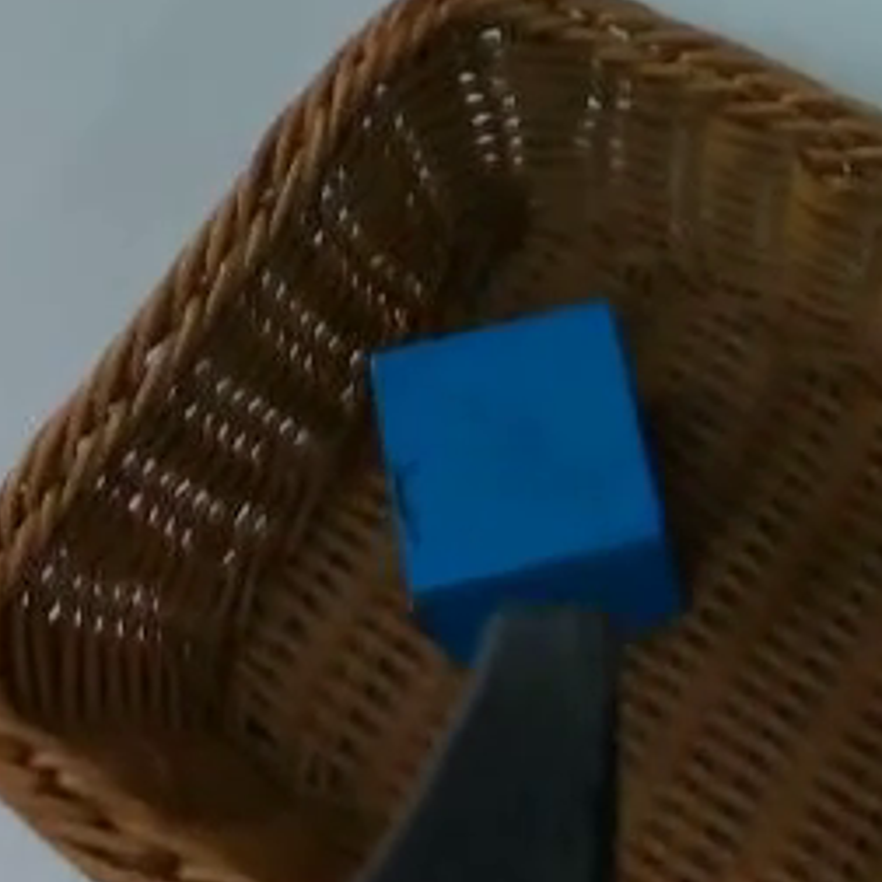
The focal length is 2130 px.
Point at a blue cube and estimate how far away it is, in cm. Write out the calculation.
Pixel: (519, 463)
Opposite edges: (392, 508), (650, 459)
Apparent size = √((650 - 392)² + (508 - 459)²) = 263 px
True size ≈ 4.9 cm
Distance from the camera = focal length · true size / apparent size = 2130 · 4.9 / 263 = 39.7 cm
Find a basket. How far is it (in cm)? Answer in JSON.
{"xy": [169, 341], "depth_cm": 41.7}
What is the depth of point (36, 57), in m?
0.533
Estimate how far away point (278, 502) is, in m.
0.449
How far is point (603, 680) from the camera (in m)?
0.106
